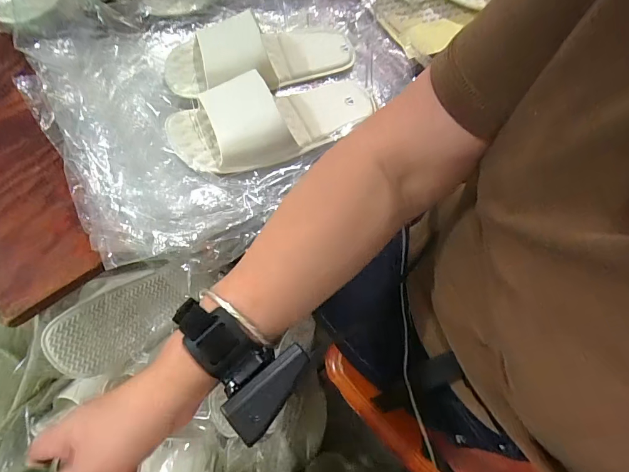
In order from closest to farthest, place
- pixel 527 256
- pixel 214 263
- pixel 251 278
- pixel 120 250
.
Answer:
1. pixel 527 256
2. pixel 251 278
3. pixel 120 250
4. pixel 214 263

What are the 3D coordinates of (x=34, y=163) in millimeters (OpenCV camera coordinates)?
(-287, -74, 366)

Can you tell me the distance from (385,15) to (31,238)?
1.719 feet

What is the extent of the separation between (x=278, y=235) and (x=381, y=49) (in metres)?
0.37

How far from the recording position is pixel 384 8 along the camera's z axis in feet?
1.78

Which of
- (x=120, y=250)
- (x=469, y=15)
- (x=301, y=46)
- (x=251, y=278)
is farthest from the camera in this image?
(x=469, y=15)

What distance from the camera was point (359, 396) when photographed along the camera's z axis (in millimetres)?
529

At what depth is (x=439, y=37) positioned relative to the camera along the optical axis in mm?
555

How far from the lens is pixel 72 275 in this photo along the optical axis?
1.042 feet

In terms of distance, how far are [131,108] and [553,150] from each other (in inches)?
13.90

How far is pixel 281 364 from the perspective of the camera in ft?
0.88

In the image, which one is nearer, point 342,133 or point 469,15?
point 342,133

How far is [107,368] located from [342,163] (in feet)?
1.49

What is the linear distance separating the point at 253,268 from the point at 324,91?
0.904 feet

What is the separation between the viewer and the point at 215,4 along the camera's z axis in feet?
1.48

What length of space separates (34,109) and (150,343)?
12.49 inches

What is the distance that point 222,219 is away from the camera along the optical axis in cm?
35.7

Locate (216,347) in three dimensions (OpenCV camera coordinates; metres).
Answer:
(-0.066, 0.074, 0.248)

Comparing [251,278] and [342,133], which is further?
[342,133]

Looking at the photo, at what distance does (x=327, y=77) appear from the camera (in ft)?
1.51

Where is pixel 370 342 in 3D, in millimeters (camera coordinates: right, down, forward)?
(76, 149, 535)

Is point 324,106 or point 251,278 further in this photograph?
point 324,106

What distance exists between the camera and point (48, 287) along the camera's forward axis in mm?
312
